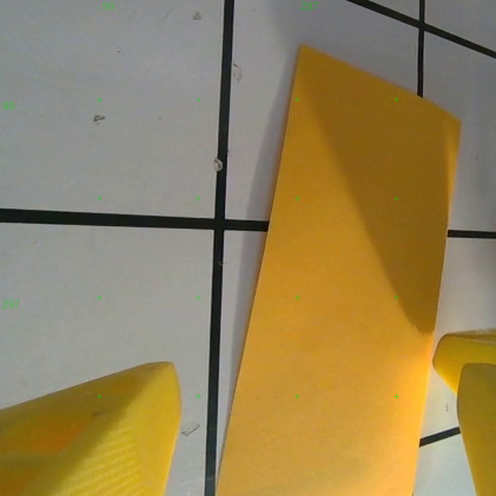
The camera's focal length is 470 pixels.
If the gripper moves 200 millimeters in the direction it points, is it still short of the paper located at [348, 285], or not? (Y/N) N
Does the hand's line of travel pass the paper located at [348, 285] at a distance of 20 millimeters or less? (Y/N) N
